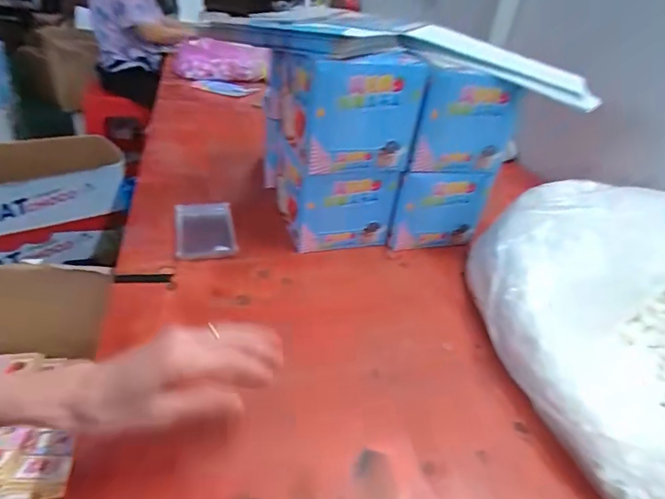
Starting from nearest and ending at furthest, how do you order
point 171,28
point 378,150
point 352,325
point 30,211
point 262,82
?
1. point 352,325
2. point 378,150
3. point 30,211
4. point 262,82
5. point 171,28

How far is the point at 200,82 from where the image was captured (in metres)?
1.46

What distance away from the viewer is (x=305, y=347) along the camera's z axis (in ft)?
1.43

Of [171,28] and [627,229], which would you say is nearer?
[627,229]

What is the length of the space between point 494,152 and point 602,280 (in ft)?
0.72

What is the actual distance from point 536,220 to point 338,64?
0.30 m

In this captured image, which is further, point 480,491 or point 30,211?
point 30,211

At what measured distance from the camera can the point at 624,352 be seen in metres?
0.47

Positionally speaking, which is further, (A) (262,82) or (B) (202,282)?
(A) (262,82)

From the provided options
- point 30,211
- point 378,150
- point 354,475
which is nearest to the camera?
point 354,475

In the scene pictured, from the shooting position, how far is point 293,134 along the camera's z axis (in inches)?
23.43

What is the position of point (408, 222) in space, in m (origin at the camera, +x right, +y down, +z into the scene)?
(0.118, -0.042, 0.622)

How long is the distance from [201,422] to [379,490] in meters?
0.16

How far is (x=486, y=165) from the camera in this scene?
1.926 feet

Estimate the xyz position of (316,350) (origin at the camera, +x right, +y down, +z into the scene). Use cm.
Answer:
(-1.7, 10.9, 43.4)

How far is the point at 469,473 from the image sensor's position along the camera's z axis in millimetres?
351

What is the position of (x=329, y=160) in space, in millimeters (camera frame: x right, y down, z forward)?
(-3, -116, 521)

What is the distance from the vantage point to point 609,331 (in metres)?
0.49

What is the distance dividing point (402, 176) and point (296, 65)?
0.21 meters

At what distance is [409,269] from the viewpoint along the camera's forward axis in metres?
0.59

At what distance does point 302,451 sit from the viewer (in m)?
0.34

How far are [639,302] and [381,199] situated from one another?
348mm

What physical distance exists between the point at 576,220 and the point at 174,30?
1.96 metres
